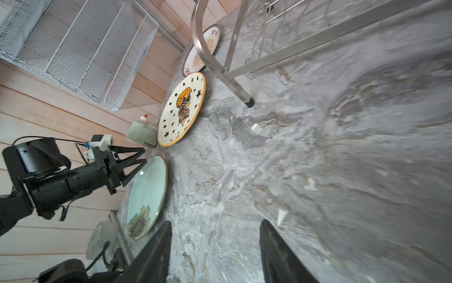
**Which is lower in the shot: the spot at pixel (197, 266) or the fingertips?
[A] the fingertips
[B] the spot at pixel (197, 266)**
B

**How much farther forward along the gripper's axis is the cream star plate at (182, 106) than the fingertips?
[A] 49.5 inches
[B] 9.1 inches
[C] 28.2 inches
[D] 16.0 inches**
D

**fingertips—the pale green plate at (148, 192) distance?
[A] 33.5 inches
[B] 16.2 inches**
B

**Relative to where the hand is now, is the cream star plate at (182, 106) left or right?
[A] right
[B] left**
B

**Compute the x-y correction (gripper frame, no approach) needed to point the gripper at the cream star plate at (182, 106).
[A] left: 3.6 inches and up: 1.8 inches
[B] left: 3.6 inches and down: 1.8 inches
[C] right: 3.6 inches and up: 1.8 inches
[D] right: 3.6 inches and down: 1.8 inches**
B

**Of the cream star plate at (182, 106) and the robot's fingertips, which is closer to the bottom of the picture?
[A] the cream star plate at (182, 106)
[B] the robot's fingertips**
B

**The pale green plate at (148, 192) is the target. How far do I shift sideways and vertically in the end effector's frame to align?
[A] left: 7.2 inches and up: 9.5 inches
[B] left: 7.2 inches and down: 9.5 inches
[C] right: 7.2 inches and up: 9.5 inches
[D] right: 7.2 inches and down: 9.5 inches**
B

